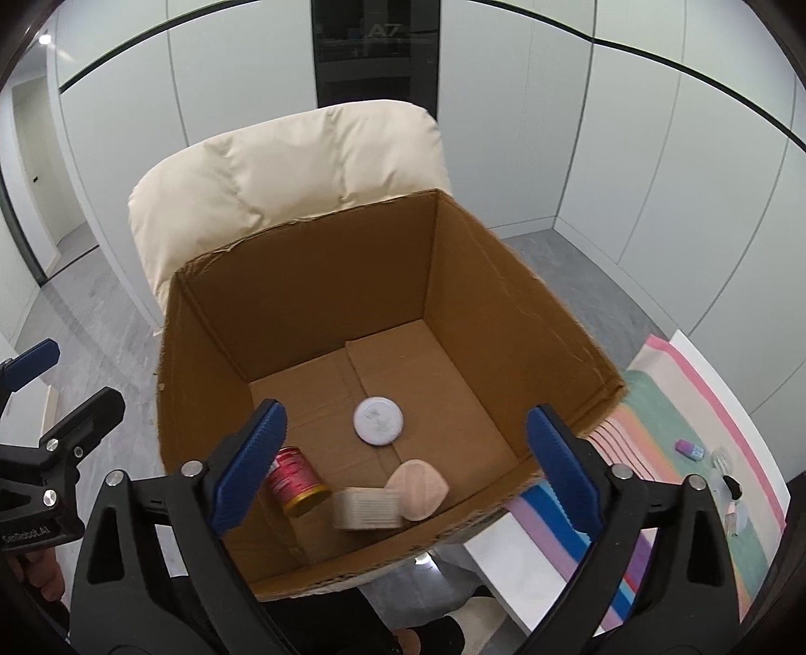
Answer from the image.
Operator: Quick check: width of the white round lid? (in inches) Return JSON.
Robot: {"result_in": 2.2}
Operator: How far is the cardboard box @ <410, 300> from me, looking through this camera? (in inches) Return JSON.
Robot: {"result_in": 17.1}
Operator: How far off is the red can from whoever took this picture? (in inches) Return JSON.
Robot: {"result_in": 10.4}
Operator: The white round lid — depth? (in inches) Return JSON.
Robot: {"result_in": 13.6}
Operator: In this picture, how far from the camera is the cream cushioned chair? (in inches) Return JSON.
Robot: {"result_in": 13.9}
